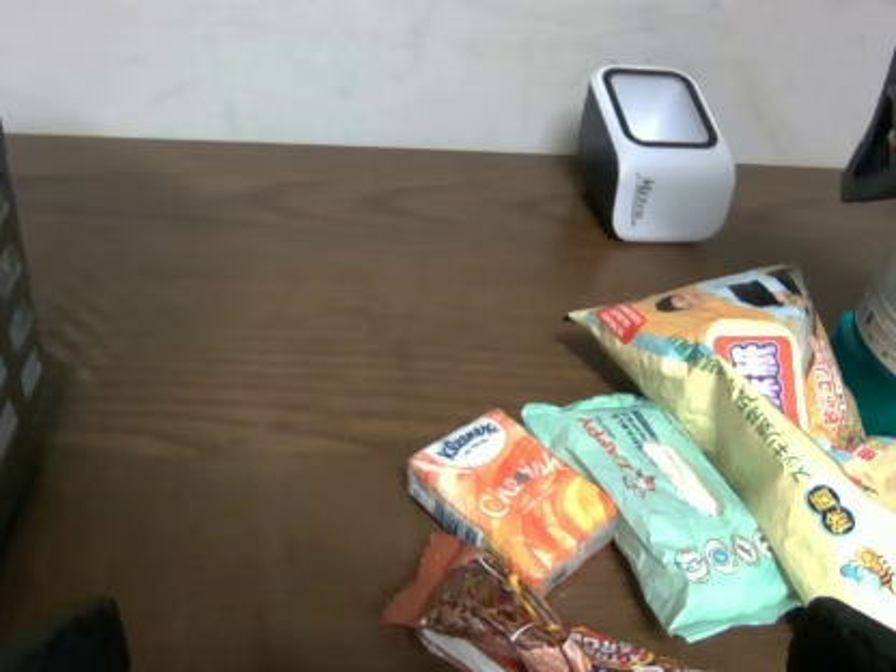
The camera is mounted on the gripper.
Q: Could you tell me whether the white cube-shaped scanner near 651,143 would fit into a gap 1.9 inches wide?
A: nope
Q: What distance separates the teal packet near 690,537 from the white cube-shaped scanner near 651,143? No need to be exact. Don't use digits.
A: twelve inches
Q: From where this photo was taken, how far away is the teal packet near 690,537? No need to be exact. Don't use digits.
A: eleven inches
